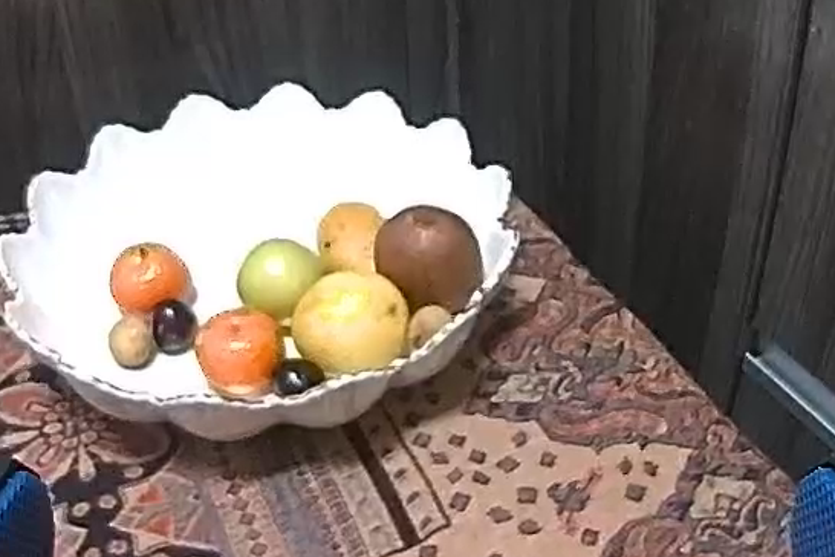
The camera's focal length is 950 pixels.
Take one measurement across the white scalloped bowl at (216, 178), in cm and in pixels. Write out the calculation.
True span ≈ 27.5 cm
Edge pixels: (9, 291), (513, 232)
Span in pixels = √((513 − 9)² + (291 − 232)²) = 507 px
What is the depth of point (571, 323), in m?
0.516
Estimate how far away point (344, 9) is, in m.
0.777
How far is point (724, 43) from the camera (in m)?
0.515
